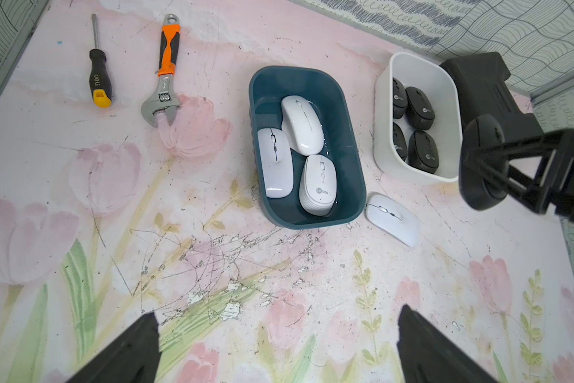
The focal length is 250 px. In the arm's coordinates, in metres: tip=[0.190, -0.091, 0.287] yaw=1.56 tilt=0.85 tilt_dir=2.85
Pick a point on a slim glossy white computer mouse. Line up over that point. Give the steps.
Slim glossy white computer mouse: pixel (276, 155)
Where the gripper would land: (221, 293)
Offset right in the picture ~ 0.070 m
Offset up in the picture ~ 0.190 m
Picture right, in the arm's axes = (cos(yaw), sin(yaw)) = (cos(1.56), sin(1.56)) = (0.011, 1.000)
Picture up, in the arm's axes = (-sin(yaw), cos(yaw)) = (-1.000, 0.011)
Move = offset right * picture right + offset up * picture up = 0.070 * (0.011, 1.000) + 0.190 * (-1.000, 0.011) = (-0.189, 0.072) m
New position = tip + move = (0.190, -0.091) + (-0.189, 0.072) = (0.001, -0.019) m
Distance to move = sqrt((-0.189)**2 + 0.072**2) = 0.202 m
Lined up before moving (within 0.02 m)? 0.202 >= 0.02, so no
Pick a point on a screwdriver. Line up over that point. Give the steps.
Screwdriver: pixel (100, 84)
Where the gripper would land: (221, 293)
Offset right in the picture ~ -0.186 m
Offset up in the picture ~ 0.261 m
Picture right, in the arm's axes = (cos(yaw), sin(yaw)) = (cos(1.56), sin(1.56)) = (0.011, 1.000)
Picture up, in the arm's axes = (-sin(yaw), cos(yaw)) = (-1.000, 0.011)
Move = offset right * picture right + offset up * picture up = -0.186 * (0.011, 1.000) + 0.261 * (-1.000, 0.011) = (-0.263, -0.183) m
New position = tip + move = (0.190, -0.091) + (-0.263, -0.183) = (-0.073, -0.274) m
Distance to move = sqrt((-0.263)**2 + (-0.183)**2) = 0.320 m
Lined up before moving (within 0.02 m)? 0.320 >= 0.02, so no
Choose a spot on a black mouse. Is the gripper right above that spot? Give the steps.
Black mouse: pixel (481, 194)
Where the gripper would land: (221, 293)
Offset right in the picture ~ 0.247 m
Offset up in the picture ~ 0.094 m
Picture right, in the arm's axes = (cos(yaw), sin(yaw)) = (cos(1.56), sin(1.56)) = (0.011, 1.000)
Picture up, in the arm's axes = (-sin(yaw), cos(yaw)) = (-1.000, 0.011)
Move = offset right * picture right + offset up * picture up = 0.247 * (0.011, 1.000) + 0.094 * (-1.000, 0.011) = (-0.091, 0.248) m
New position = tip + move = (0.190, -0.091) + (-0.091, 0.248) = (0.099, 0.157) m
Distance to move = sqrt((-0.091)**2 + 0.248**2) = 0.264 m
Lined up (within 0.02 m)? 0.264 >= 0.02, so no
